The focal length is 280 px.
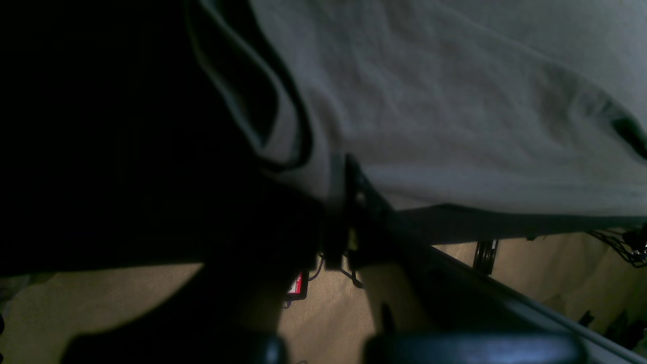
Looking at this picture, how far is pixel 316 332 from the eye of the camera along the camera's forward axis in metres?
1.016

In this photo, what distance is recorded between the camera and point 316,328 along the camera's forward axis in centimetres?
101.4

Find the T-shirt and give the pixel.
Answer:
(430, 101)
